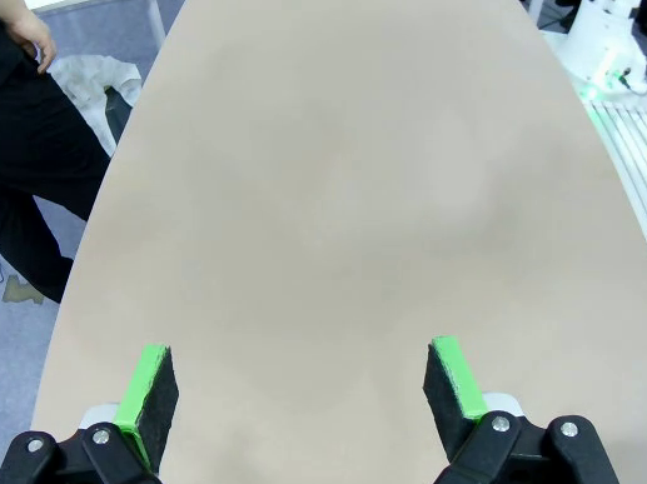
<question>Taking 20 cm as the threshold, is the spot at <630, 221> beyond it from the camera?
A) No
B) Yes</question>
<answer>B) Yes</answer>
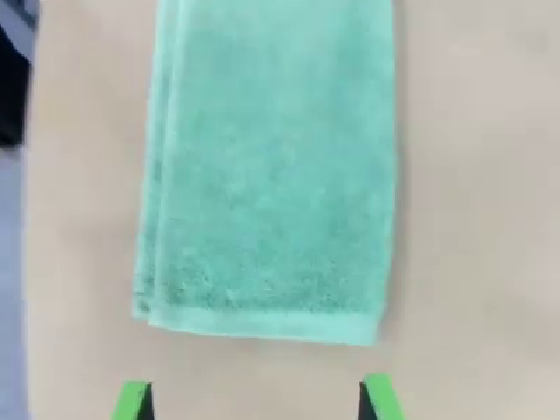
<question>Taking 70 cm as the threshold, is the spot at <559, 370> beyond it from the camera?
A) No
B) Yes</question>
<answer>A) No</answer>
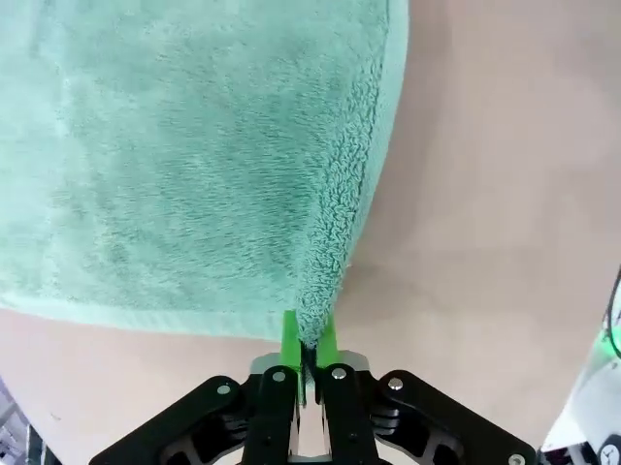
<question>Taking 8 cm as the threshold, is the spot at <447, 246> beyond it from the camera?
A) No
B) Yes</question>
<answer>B) Yes</answer>
